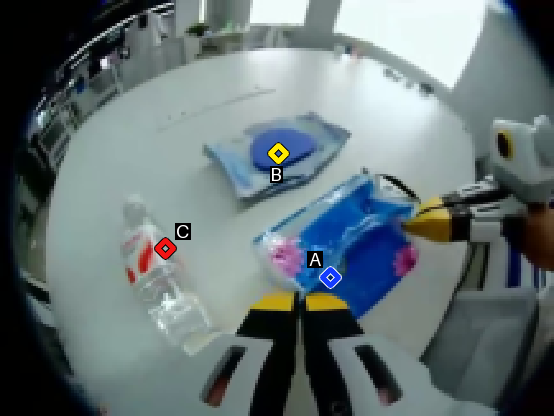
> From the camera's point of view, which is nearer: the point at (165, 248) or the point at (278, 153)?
The point at (165, 248).
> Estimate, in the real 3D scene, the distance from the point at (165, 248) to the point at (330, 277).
Approx. 152 millimeters.
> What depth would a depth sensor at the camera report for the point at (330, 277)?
Approx. 134 millimeters.
